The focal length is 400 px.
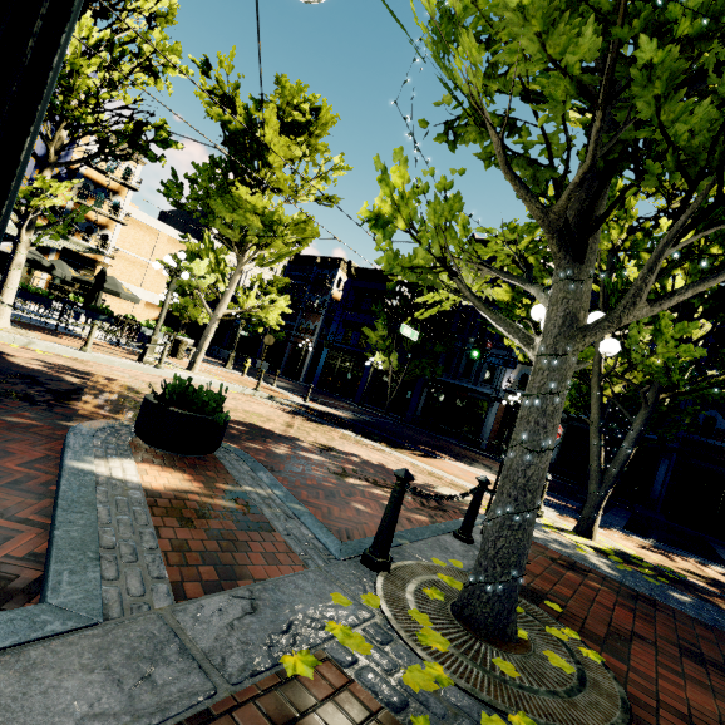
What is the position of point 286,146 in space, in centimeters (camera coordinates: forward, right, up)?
(1269, -234, 668)

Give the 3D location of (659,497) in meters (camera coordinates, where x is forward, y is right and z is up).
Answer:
(19.78, 14.90, -6.79)

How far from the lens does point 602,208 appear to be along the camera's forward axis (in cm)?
319

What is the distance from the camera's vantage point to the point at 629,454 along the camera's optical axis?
24.7 ft

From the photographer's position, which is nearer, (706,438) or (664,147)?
(664,147)

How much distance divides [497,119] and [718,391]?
7649 mm

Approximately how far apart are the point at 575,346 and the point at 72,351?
11.5 meters

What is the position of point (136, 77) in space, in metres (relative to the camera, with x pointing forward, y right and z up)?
(10.55, -5.77, 7.26)

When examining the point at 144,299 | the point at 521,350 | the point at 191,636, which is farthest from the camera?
the point at 144,299

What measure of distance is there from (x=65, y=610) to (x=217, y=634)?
72cm

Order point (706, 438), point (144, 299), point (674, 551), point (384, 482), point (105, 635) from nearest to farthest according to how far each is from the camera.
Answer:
point (105, 635)
point (384, 482)
point (674, 551)
point (706, 438)
point (144, 299)

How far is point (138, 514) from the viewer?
3.04 m

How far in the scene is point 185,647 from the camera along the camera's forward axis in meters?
1.90

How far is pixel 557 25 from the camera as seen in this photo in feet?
6.60

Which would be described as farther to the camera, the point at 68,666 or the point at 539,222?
the point at 539,222

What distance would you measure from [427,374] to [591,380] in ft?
55.0

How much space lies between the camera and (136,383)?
9.43 m

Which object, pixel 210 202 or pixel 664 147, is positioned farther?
pixel 210 202

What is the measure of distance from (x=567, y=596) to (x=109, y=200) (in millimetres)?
34302

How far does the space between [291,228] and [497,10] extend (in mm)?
12450

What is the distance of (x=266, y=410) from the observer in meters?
11.8

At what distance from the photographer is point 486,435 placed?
2553 centimetres

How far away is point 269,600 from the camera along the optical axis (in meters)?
2.48
